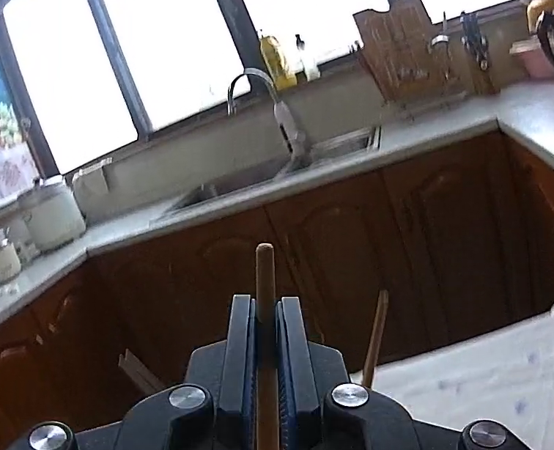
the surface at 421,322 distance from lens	1.36 metres
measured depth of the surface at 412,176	1.19 metres
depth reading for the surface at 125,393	1.54 metres
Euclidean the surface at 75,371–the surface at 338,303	0.89 metres
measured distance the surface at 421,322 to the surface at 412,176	0.48 metres
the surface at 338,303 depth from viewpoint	1.40 metres
